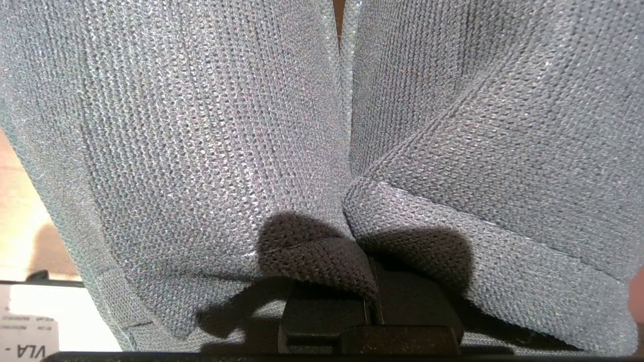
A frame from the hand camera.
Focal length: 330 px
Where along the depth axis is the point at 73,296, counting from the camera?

roughly 381 mm

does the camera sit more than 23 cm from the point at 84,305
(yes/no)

yes

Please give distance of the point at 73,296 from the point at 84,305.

roughly 19 mm

